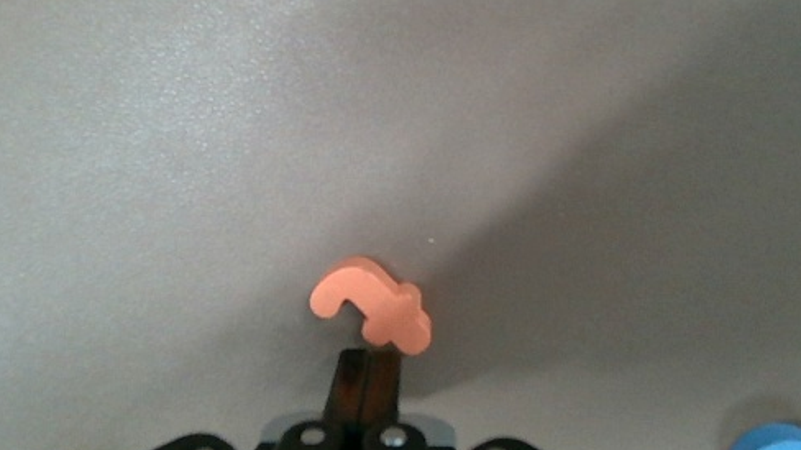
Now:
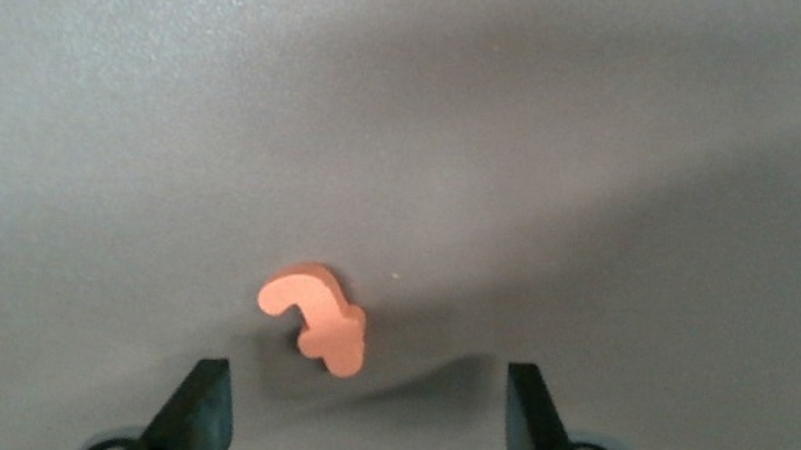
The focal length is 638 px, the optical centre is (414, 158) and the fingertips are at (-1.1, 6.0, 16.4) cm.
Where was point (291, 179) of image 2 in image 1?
[317, 173]
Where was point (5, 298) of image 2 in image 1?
[99, 388]
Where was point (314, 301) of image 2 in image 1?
[362, 290]
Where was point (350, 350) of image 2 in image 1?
[413, 324]
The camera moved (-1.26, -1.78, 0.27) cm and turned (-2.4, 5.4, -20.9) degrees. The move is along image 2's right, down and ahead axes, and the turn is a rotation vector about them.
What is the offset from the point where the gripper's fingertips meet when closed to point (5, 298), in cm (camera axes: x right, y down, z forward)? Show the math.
Match in image 1: (99, 388)
Lens distortion: small
Corrected for the turn = (99, 388) rotated by (2.4, -5.4, 20.9) degrees = (-36, 227)
Parallax in y = 227 - 298 = -71 px
Pixels from centre = 227 - 158 = 69 px
Depth = (focal length × move down - pixels from centre × move ahead) / parallax = (638 × (-1.78) - 69 × 0.27) / (-71) = (-1135.64 - 18.63) / (-71) = -1154.27 / (-71) = 16.3 cm
Right of the camera ≈ -10.6 cm
Down from the camera ≈ 3.6 cm
From the fingertips = (right, down, depth) - fingertips = (-10.6, 3.6, 16.3) - (-1.1, 6.0, 16.4) = (-9.5, -2.4, -0.1) cm
Between the fingers? no
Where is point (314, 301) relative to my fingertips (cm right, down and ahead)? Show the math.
Match in image 1: (362, 290)
Lens distortion: small
Corrected for the turn = (362, 290) rotated by (2.4, -5.4, 20.9) degrees = (263, 226)
Parallax in y = 226 - 301 = -75 px
Pixels from centre = 226 - 158 = 68 px
Depth = (focal length × move down - pixels from centre × move ahead) / parallax = (638 × (-1.78) - 68 × 0.27) / (-75) = (-1135.64 - 18.36) / (-75) = -1154 / (-75) = 15.4 cm
Right of the camera = (x - centre x) × depth / focal length = (314 - 414) × 15.4 / 638 = -2.4 cm
Down from the camera = (y - centre y) × depth / focal length = (301 - 158) × 15.4 / 638 = 3.5 cm
From the fingertips = (right, down, depth) - fingertips = (-2.4, 3.5, 15.4) - (-1.1, 6.0, 16.4) = (-1.3, -2.5, -1.0) cm
Between the fingers? no
